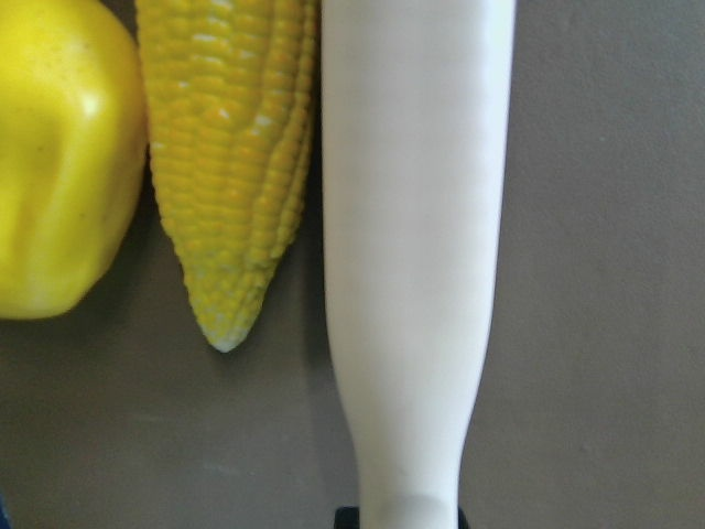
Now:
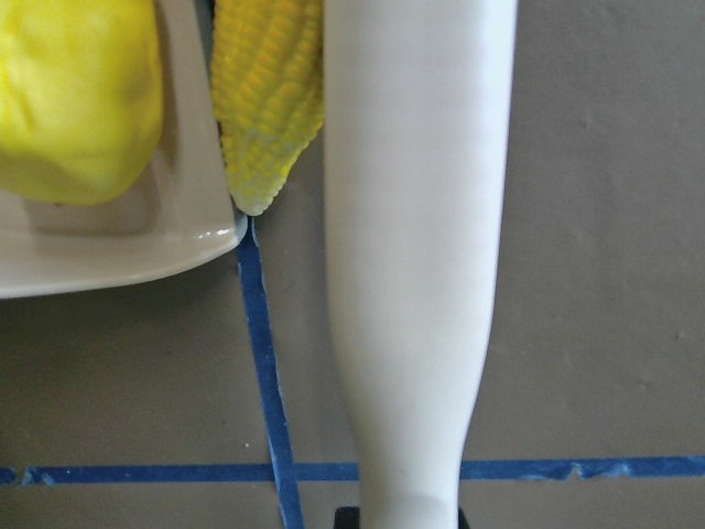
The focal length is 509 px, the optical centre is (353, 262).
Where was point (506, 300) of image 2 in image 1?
[228, 419]
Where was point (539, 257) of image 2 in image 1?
[255, 376]
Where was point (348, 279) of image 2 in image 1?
moved
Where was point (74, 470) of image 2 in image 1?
out of view
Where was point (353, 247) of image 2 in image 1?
moved
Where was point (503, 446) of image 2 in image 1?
out of view
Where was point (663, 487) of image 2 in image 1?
out of view
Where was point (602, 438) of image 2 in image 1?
out of view
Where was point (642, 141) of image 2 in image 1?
hidden
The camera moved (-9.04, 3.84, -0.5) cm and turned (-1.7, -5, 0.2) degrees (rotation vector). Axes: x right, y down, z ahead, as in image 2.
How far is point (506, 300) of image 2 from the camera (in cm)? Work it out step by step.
Match in image 1: (228, 419)
Lens distortion: small
Without the rotation = (228, 419) rotated by (1.7, 5, -0.2) degrees = (276, 400)
Shift in x = 276 − 506 = -230 px
Pixels from centre = 276 − 353 = -77 px
Depth = (focal length × move right − pixels from centre × move ahead) / shift = (509 × (-9.04) − (-77) × (-0.5)) / (-230) = (-4601.36 − 38.5) / (-230) = -4639.86 / (-230) = 20.2 cm
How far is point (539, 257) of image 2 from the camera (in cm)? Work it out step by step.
Match in image 1: (255, 376)
Lens distortion: small
Without the rotation = (255, 376) rotated by (1.7, 5, -0.2) degrees = (301, 359)
Shift in x = 301 − 539 = -238 px
Pixels from centre = 301 − 353 = -52 px
Depth = (focal length × move right − pixels from centre × move ahead) / shift = (509 × (-9.04) − (-52) × (-0.5)) / (-238) = (-4601.36 − 26) / (-238) = -4627.36 / (-238) = 19.4 cm
